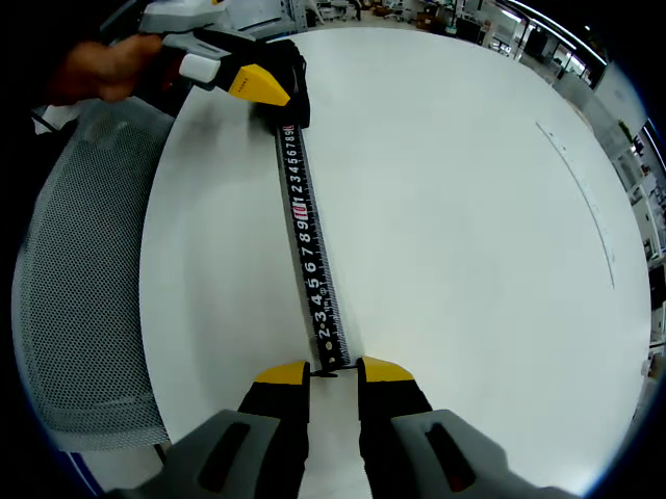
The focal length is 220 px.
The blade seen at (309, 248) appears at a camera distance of 14.3 cm.
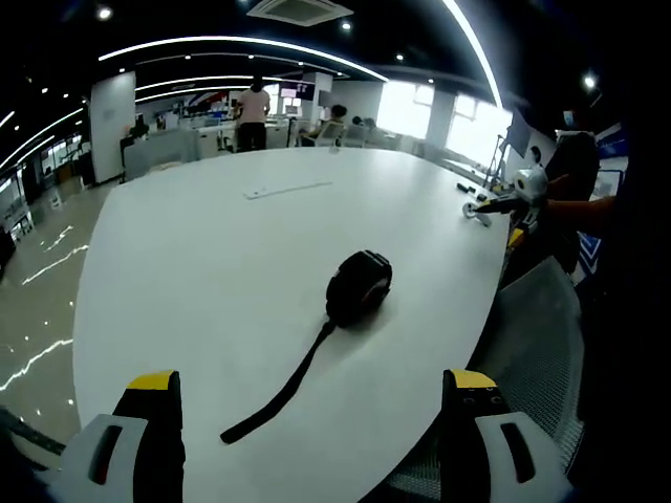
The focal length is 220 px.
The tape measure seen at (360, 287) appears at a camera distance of 23.5 cm.
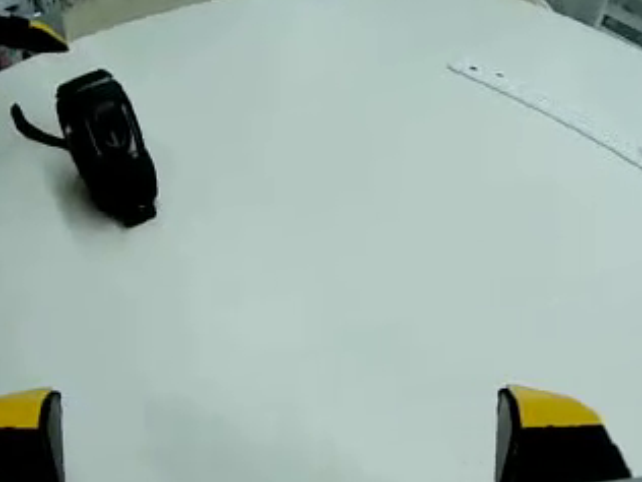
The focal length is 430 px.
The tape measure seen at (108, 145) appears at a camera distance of 24.2 cm.
